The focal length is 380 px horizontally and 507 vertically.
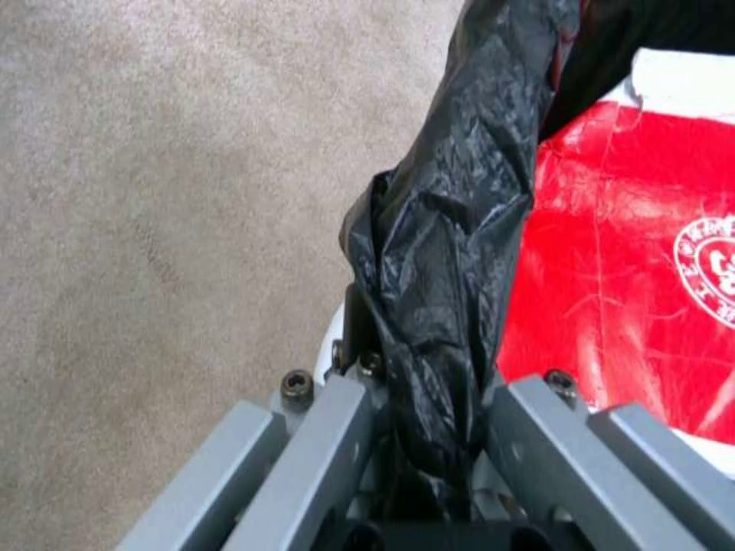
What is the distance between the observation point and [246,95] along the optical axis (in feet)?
1.852

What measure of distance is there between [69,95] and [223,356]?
0.312 m

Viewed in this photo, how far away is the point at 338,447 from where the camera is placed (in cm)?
7.7

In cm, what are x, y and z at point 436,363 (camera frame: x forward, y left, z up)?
(9.6, -1.8, -1.7)

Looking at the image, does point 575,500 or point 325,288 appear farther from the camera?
point 325,288

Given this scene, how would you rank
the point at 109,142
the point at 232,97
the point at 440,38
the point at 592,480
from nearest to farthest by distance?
the point at 592,480
the point at 109,142
the point at 232,97
the point at 440,38

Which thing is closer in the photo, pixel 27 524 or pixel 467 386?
pixel 467 386

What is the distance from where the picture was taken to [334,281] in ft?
1.776

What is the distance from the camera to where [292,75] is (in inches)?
24.19

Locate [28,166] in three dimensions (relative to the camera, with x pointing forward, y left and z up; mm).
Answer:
(420, 384, 92)

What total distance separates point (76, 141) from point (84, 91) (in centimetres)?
5.8

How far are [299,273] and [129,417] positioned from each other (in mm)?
235

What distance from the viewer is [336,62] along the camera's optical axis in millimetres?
665

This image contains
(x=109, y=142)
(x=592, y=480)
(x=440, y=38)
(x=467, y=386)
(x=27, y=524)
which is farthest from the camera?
(x=440, y=38)

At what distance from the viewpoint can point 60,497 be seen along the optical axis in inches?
13.95

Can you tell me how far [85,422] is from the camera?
1.237 feet

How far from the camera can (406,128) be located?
0.691m

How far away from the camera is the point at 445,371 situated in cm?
9.5

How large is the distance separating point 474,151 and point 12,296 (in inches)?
19.12

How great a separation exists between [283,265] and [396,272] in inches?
16.97

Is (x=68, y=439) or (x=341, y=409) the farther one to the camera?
(x=68, y=439)

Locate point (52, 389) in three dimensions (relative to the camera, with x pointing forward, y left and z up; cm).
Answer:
(37.3, 31.8, -8.8)

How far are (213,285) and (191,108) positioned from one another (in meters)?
0.200
